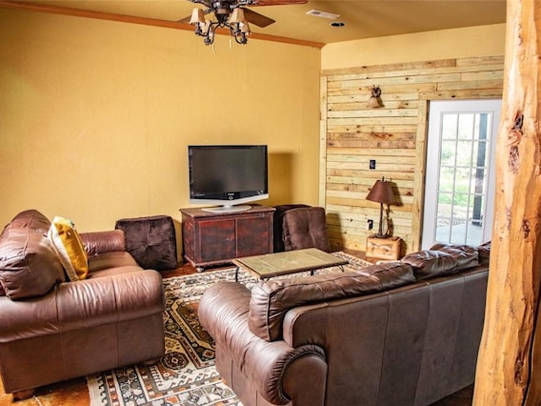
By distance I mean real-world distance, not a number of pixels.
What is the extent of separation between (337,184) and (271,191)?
919 millimetres

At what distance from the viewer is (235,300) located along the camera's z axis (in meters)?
2.35

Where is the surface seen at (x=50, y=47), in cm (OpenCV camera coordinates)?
(-215, -152, 434)

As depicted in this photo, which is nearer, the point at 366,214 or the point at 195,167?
the point at 195,167

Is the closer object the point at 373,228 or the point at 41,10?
the point at 41,10

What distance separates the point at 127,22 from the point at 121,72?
0.52m

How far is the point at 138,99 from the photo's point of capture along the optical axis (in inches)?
189

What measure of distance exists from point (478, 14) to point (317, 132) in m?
2.38

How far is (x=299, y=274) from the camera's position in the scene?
4560mm

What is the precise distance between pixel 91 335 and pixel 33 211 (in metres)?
1.63

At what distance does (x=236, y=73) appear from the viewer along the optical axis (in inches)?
210

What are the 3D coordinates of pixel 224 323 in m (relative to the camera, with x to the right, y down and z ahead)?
(-0.23, 0.61, 2.24)

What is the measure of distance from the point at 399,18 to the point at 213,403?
4076mm

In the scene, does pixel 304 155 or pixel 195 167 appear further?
pixel 304 155

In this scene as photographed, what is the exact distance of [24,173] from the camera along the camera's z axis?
14.3 ft

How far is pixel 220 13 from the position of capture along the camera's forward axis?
314 cm

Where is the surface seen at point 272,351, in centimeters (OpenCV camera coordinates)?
(1, 61, 182)

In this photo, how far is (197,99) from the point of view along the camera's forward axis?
5126 millimetres

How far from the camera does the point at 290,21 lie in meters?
4.72

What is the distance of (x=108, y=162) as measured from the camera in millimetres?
4723

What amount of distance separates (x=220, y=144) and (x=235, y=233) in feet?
3.82

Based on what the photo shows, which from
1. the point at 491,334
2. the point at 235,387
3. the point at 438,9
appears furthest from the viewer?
the point at 438,9

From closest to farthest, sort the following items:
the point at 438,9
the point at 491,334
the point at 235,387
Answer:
the point at 491,334, the point at 235,387, the point at 438,9
